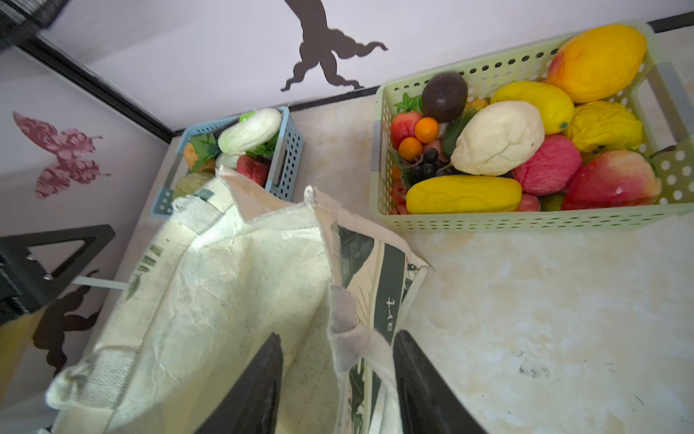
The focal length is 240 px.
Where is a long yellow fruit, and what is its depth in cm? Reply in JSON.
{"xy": [456, 193], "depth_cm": 26.8}
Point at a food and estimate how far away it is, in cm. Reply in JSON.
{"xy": [502, 136], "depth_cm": 24.2}
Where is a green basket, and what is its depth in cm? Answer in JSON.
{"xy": [492, 71], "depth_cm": 33.5}
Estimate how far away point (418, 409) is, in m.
0.070
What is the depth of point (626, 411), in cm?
22.2
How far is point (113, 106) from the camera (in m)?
0.650
